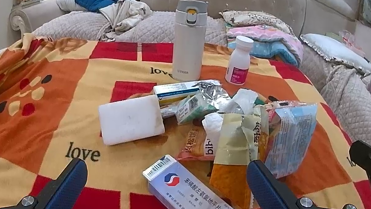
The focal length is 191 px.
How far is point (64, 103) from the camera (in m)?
0.33
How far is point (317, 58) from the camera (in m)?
1.09
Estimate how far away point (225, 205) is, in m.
0.19
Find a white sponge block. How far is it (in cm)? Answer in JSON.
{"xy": [130, 119], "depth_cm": 25.6}
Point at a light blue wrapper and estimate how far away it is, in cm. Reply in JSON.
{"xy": [289, 136], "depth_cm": 19.8}
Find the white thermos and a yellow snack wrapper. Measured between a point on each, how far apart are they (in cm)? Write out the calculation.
White thermos: at (187, 41), depth ≈ 35.1 cm
Yellow snack wrapper: at (234, 151), depth ≈ 16.0 cm
Gap across the image ≈ 17.1 cm
Depth gap = 35.1 - 16.0 = 19.1 cm
Distance = √(gap across the image² + depth gap²) = √(17.1² + 19.1²) = 25.6 cm
